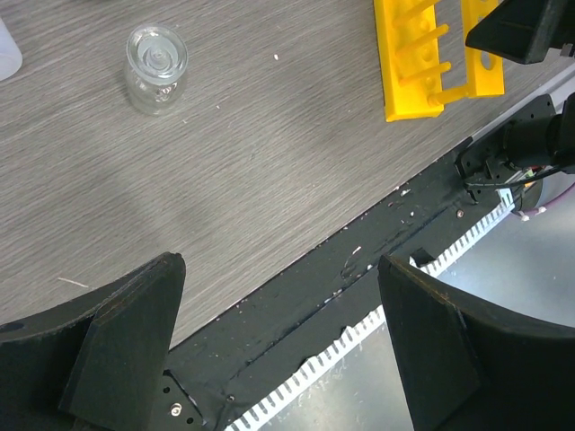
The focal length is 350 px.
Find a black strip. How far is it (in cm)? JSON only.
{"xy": [243, 355], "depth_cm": 35.6}
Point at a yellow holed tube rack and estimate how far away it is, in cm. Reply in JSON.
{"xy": [408, 31], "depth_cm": 39.0}
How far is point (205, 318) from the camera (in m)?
0.339
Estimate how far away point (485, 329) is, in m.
0.071
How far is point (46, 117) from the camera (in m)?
0.281
